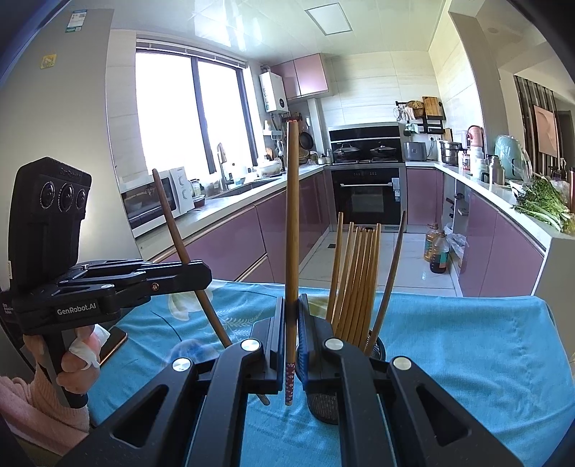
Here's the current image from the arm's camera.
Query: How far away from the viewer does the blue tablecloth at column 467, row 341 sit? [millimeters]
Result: 229mm.
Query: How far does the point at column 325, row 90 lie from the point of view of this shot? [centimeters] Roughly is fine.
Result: 210cm.
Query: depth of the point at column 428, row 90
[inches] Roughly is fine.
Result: 69in.
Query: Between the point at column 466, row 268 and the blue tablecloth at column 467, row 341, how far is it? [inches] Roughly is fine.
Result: 46in.
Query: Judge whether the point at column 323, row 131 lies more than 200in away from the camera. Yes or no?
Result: No.
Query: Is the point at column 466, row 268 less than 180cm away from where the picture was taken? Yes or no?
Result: Yes.
